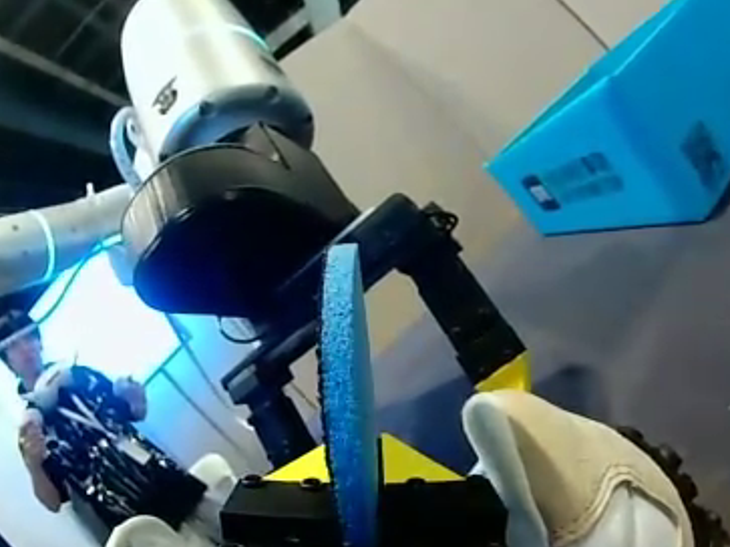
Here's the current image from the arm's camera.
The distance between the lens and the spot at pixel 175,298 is 15.3 centimeters.
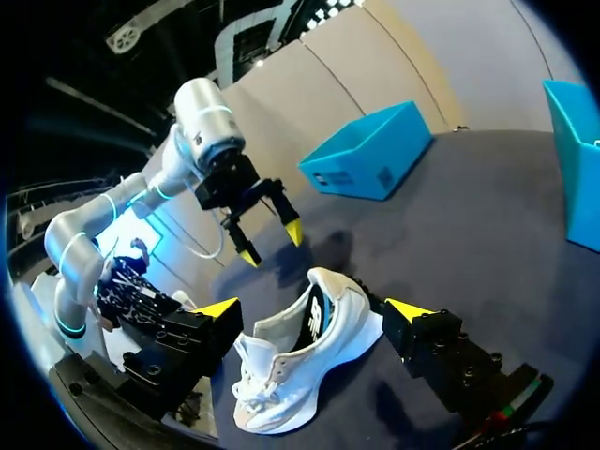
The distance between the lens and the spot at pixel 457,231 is 25.1 centimeters.
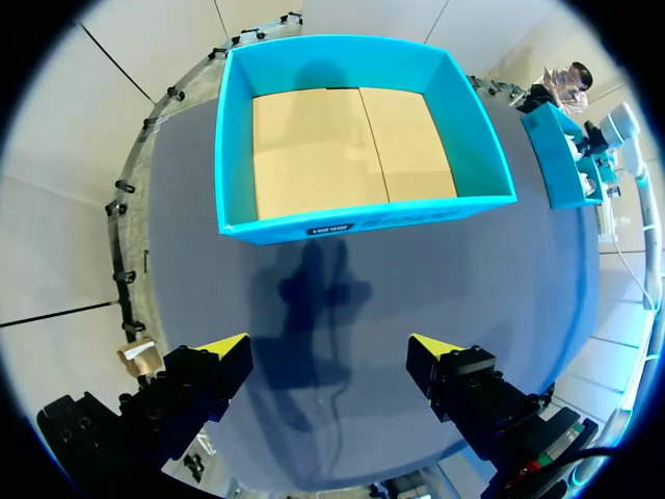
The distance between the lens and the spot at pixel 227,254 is 32.7 centimeters.
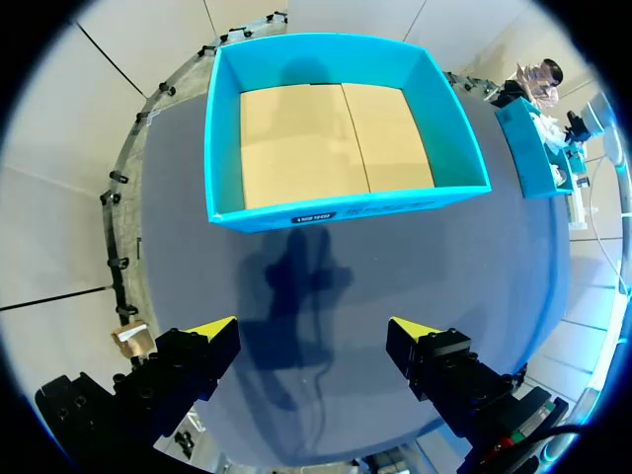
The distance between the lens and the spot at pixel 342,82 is 34.3 centimeters.
